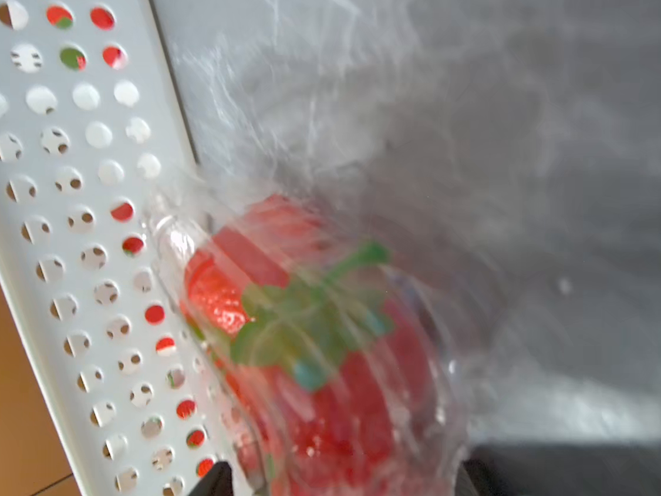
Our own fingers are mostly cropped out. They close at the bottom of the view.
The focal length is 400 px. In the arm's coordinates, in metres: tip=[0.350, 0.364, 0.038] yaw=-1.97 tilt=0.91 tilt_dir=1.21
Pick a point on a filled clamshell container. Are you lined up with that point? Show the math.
Filled clamshell container: pixel (423, 352)
Where the gripper would land if lowered straight down: (349, 484)
Gap right in the image ≈ 0.002 m
Gap up in the image ≈ 0.029 m
Image right, in the arm's axes = (cos(yaw), sin(yaw)) = (cos(-1.97), sin(-1.97)) = (-0.389, -0.921)
Image up, in the arm's axes = (-sin(yaw), cos(yaw)) = (0.921, -0.389)
Move = gap right * image right + gap up * image up = 0.002 * (-0.389, -0.921) + 0.029 * (0.921, -0.389) = (0.026, -0.013) m
New position = tip + move = (0.350, 0.364) + (0.026, -0.013) = (0.376, 0.351) m
Distance to move = sqrt(0.026^2 + (-0.013)^2) = 0.029 m
Lined up (within 0.02 m)? 0.029 >= 0.02, so no
